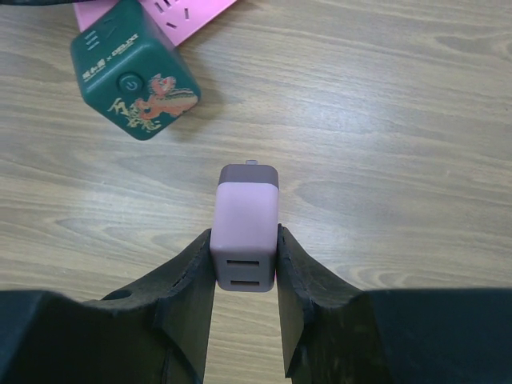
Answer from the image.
Could a parallel gripper set to 0.04 meters close around the plug seen at (244, 230)?
A. No B. Yes
B.
What's the span of the plug seen at (244, 230) along its longest direction?
A. 0.10 meters B. 0.06 meters
B.
Which is farther from the spot the photo was taken from, the dark green adapter seen at (134, 78) or the plug seen at (244, 230)?
A. the dark green adapter B. the plug
A.
depth from camera for the pink socket block seen at (180, 18)
A. 0.24 meters B. 0.12 meters C. 0.17 meters
A.
